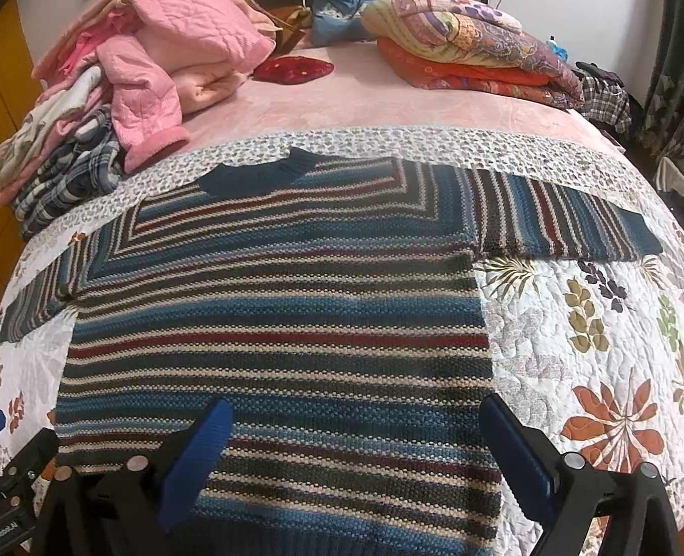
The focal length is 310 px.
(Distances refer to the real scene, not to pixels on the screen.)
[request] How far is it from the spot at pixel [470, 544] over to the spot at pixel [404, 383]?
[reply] approximately 15.0 cm
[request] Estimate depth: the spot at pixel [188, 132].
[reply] approximately 56.6 cm
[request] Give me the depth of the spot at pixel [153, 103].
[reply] approximately 51.5 cm
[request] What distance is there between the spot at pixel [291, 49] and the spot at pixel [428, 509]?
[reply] approximately 138.5 cm
